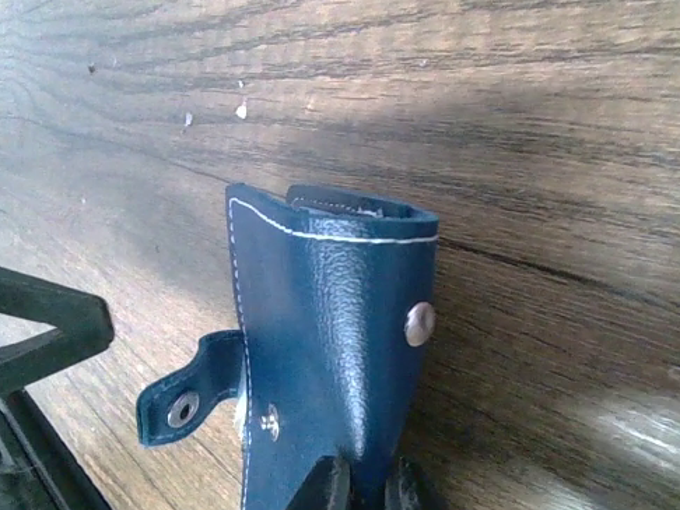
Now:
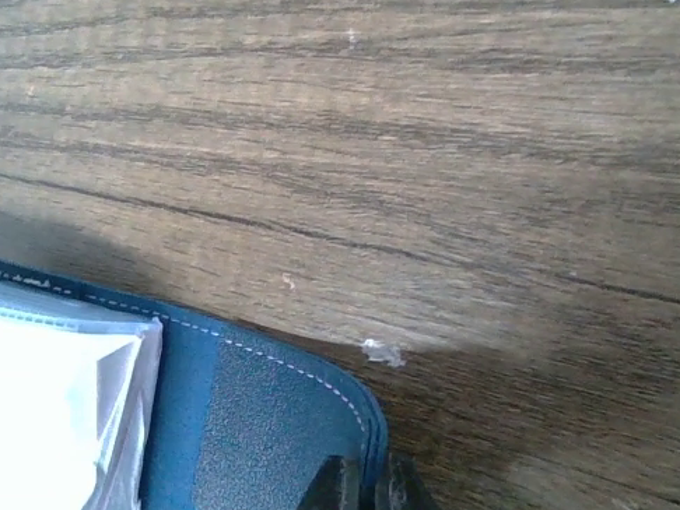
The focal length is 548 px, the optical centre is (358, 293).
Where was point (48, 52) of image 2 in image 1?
[330, 59]
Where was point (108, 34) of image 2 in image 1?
[407, 35]
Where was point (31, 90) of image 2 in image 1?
[311, 103]
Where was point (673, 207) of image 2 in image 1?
out of view
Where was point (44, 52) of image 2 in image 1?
[325, 59]
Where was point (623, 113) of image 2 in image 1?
out of view
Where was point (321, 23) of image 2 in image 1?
out of view
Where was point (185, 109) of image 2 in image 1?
[517, 132]
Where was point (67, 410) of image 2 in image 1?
hidden
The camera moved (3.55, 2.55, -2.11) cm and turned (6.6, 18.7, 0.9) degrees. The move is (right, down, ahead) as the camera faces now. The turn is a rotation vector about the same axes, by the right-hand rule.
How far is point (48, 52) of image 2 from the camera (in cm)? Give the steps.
In image 1: (330, 59)
Lens distortion: small
With the camera's turn undone = (330, 59) rotated by (-6.6, -18.7, -0.9) degrees = (143, 119)
Shift in x = 143 - 48 = 95 px
Pixels from centre = 143 - 358 = -215 px
Depth = (focal length * move right - pixels from centre * move ahead) / shift = (548 * 3.55 - (-215) * (-2.11)) / 95 = (1945.4 - 453.65) / 95 = 1491.75 / 95 = 15.7 cm
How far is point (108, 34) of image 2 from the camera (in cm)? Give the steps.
In image 1: (407, 35)
Lens distortion: small
With the camera's turn undone = (407, 35) rotated by (-6.6, -18.7, -0.9) degrees = (224, 104)
Shift in x = 224 - 108 = 116 px
Pixels from centre = 224 - 358 = -134 px
Depth = (focal length * move right - pixels from centre * move ahead) / shift = (548 * 3.55 - (-134) * (-2.11)) / 116 = (1945.4 - 282.74) / 116 = 1662.66 / 116 = 14.3 cm
